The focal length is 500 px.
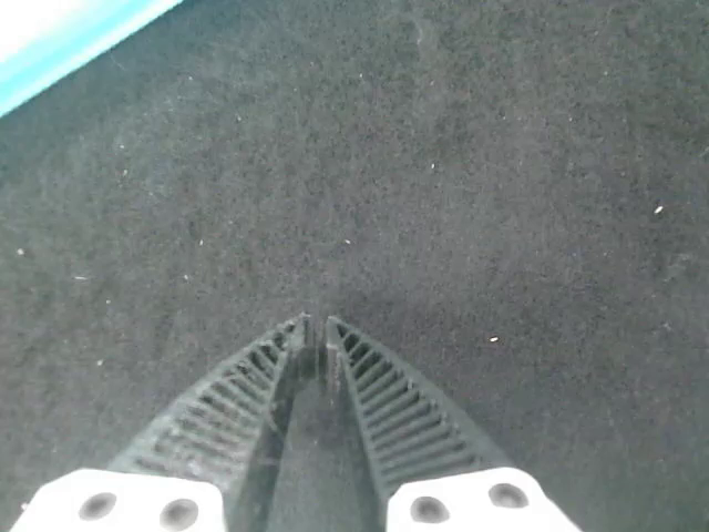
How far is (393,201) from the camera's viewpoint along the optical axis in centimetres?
15.6

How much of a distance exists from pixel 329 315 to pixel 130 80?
9.8 cm

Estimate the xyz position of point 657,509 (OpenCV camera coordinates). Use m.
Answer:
(0.090, 0.072, 0.145)

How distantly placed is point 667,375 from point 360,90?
0.413ft

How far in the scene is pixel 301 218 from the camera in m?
0.157

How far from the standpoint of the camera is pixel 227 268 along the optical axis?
157 millimetres

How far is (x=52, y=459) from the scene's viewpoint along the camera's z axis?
155 mm

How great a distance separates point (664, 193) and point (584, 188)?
0.024 metres

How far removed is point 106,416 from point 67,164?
3.15 inches

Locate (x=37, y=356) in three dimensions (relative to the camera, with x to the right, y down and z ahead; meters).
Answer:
(-0.097, 0.030, 0.157)

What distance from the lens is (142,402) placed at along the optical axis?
0.155 meters

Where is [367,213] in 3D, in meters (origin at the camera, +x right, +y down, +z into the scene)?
(0.006, -0.015, 0.156)

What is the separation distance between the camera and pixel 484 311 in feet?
0.498

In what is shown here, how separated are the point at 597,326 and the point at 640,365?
0.65 inches

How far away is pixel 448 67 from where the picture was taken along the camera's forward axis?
0.158 m

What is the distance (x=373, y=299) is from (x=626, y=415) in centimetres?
8.1

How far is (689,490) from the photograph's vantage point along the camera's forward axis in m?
0.146

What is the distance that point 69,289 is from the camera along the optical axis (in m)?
0.158
